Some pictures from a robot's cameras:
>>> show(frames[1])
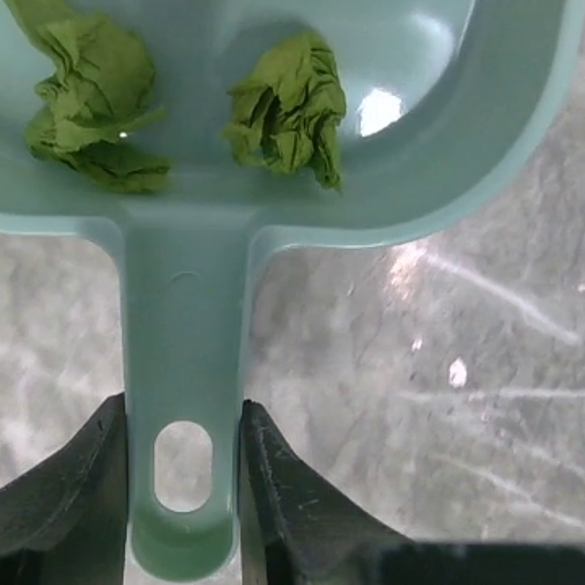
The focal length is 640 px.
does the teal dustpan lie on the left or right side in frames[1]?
Right

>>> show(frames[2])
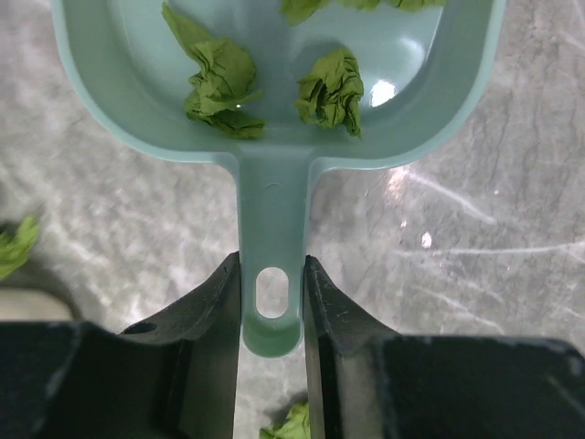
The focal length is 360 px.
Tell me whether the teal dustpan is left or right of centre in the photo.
Right

